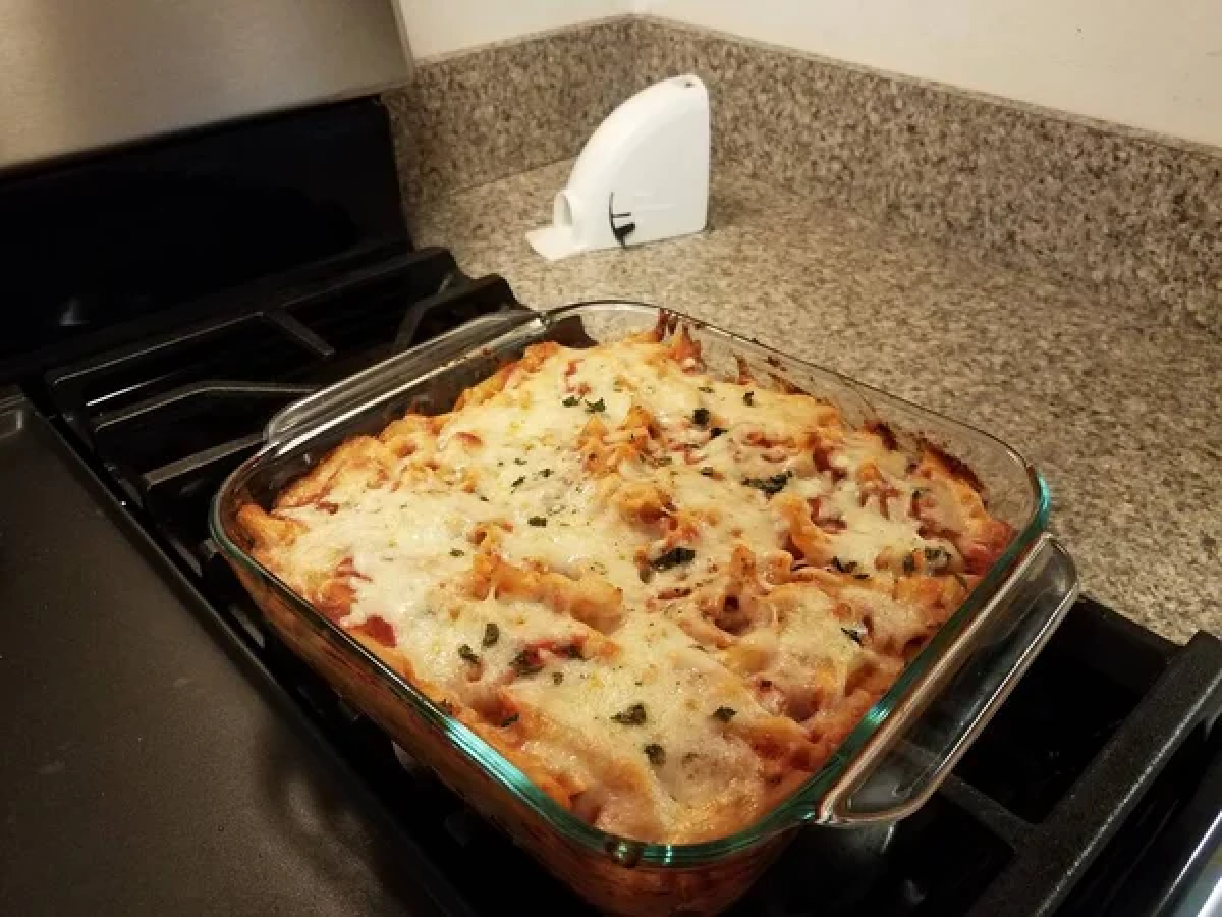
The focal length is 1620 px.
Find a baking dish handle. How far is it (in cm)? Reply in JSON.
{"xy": [956, 695], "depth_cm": 45.9}
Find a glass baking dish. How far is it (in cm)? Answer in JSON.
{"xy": [864, 754], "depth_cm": 43.4}
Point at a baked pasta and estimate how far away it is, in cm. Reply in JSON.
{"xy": [636, 573], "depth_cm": 52.1}
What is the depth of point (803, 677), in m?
0.475
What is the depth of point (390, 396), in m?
0.616
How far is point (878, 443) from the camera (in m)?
0.572
